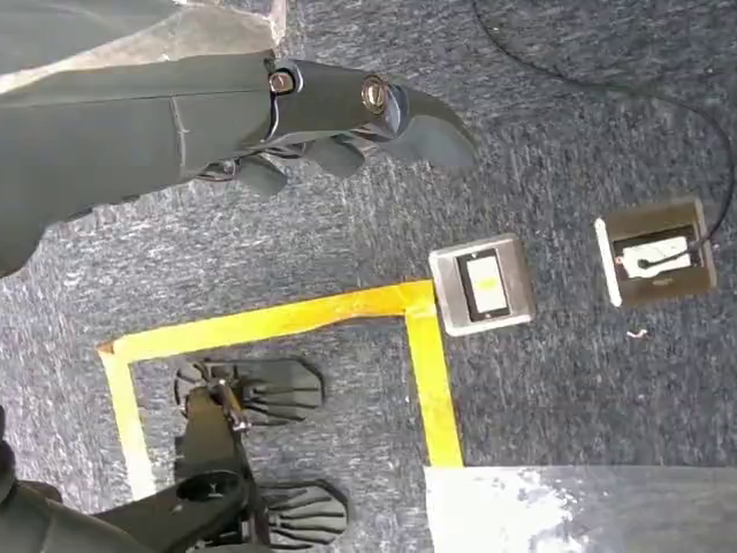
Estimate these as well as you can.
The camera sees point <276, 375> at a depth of 724 millimeters.
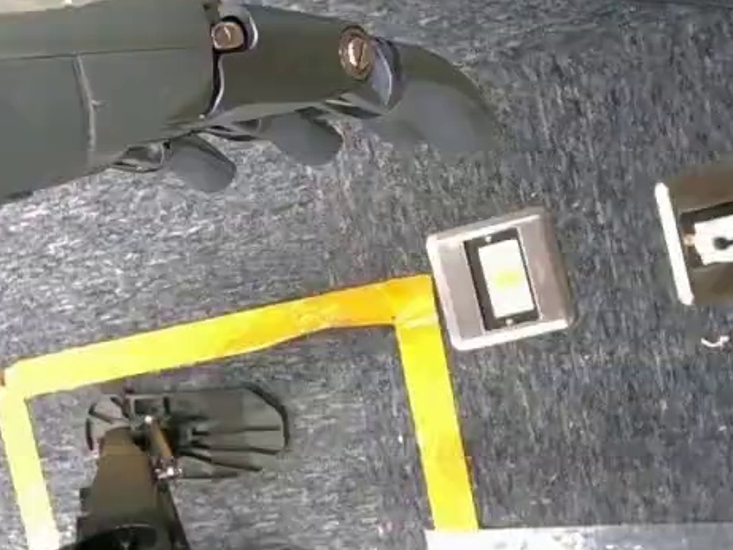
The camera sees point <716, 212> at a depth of 650 millimeters.
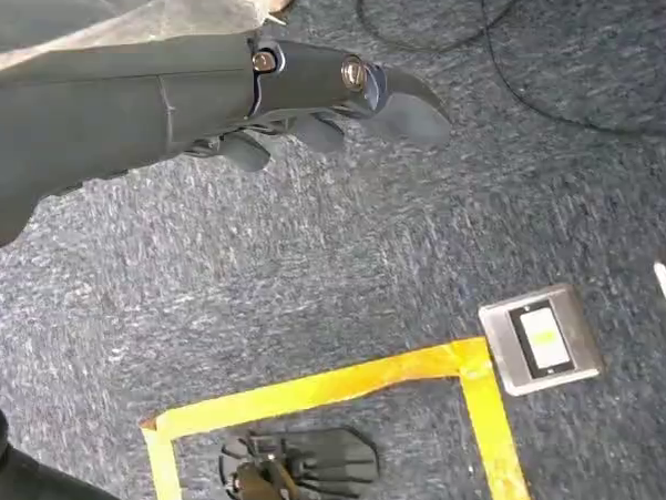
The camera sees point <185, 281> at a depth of 755 millimeters.
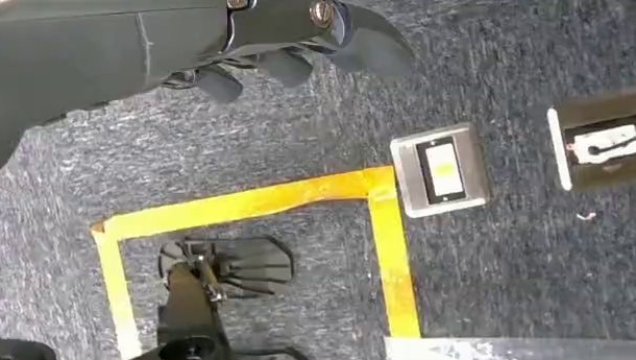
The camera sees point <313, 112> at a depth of 690 millimeters.
